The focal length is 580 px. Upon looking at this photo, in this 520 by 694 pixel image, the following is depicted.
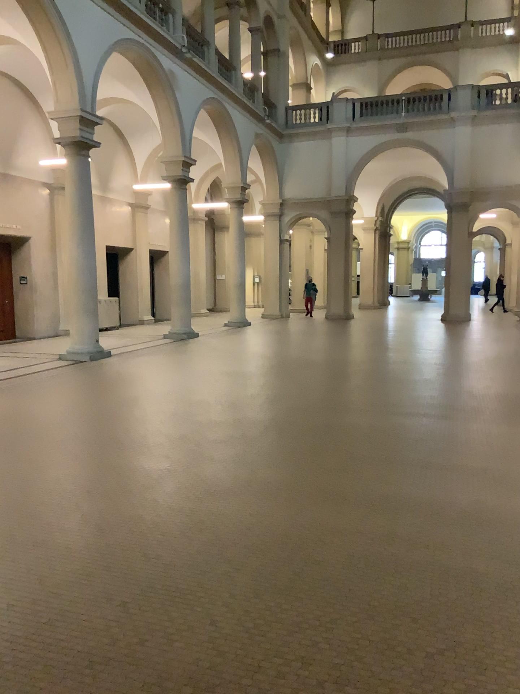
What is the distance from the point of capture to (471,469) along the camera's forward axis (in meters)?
4.60

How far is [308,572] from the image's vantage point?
3.06 metres

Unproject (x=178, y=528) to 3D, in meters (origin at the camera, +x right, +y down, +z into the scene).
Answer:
(-0.50, 1.17, 3.56)

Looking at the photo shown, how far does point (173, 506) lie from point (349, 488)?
4.26ft

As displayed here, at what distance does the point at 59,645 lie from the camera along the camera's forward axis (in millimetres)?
2443

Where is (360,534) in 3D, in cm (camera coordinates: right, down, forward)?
(62, 118, 350)

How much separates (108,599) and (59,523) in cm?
102

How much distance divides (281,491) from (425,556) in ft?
4.10

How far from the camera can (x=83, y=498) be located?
405 cm

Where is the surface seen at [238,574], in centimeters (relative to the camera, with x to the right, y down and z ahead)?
(-11, 124, 303)

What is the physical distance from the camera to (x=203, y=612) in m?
2.68

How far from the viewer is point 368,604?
275 centimetres

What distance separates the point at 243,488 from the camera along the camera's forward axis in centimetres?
425

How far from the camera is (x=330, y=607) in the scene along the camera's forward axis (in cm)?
273

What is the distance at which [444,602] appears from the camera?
277 centimetres
